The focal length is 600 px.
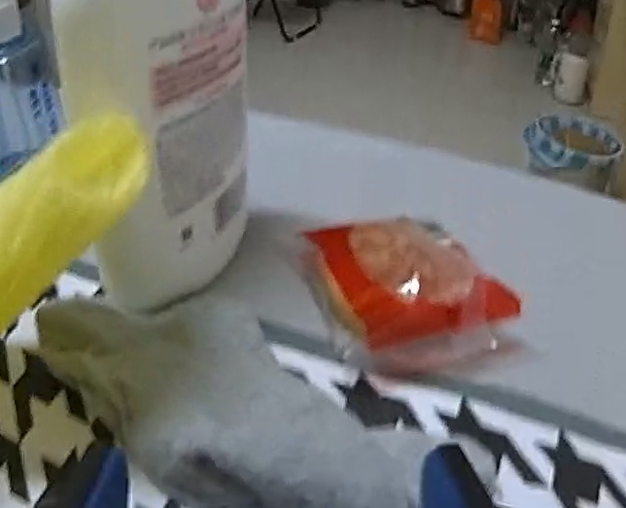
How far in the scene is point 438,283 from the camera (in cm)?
19.6

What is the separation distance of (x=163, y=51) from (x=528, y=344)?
16.3cm

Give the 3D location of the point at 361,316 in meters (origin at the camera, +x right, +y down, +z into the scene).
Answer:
(0.016, 0.021, 0.198)

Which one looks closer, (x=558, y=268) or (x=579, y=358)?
(x=579, y=358)

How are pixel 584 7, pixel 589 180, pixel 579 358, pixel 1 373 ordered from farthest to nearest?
1. pixel 584 7
2. pixel 589 180
3. pixel 579 358
4. pixel 1 373

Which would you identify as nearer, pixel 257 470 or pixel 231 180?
pixel 257 470

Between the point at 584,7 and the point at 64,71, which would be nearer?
the point at 64,71

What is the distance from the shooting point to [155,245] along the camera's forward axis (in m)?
0.198

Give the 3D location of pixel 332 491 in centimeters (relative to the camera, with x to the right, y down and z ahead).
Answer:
(0.6, 5.9, 14.2)

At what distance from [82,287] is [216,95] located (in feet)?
0.319

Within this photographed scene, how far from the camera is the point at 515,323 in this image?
0.732 feet

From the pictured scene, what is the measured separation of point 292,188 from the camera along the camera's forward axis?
289mm

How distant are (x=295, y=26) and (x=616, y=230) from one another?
285.2 cm

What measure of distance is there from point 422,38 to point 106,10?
9.783 ft

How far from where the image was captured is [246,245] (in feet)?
0.827

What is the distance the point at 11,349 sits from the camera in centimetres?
19.9

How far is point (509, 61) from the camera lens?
2702 millimetres

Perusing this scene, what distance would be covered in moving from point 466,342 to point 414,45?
2807mm

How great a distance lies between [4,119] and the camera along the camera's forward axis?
230mm

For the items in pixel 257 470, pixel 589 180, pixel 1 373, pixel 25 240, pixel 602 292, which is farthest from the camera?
pixel 589 180

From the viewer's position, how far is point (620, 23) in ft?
6.457

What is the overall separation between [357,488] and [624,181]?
1772 mm

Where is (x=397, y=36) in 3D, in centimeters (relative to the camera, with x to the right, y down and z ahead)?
(43.3, -110.3, 286.0)
